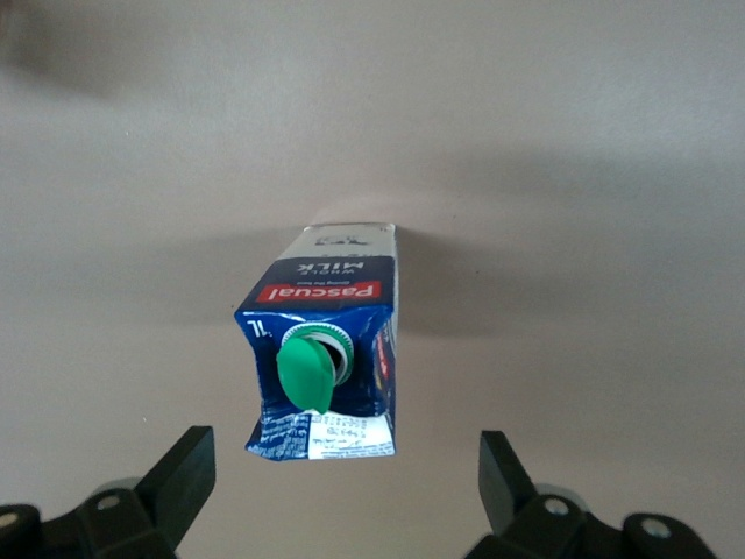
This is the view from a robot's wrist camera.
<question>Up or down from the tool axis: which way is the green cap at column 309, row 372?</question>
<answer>In the gripper's frame, the vertical direction toward the green cap at column 309, row 372 is up.</answer>
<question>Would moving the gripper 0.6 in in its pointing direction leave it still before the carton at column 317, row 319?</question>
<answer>yep</answer>
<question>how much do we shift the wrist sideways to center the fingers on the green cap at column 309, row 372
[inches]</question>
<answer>For the green cap at column 309, row 372: 0.6 in to the left.</answer>
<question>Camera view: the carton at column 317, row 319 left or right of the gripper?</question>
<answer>I'd say left.</answer>
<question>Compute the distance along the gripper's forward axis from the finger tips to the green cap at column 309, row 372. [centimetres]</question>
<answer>The green cap at column 309, row 372: 1.6 cm.</answer>
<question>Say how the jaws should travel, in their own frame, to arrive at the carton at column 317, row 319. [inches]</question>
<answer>Measured from the fingertips in the gripper's frame, the carton at column 317, row 319 lies 0.6 in to the left, 1.8 in up and 1.1 in forward.</answer>
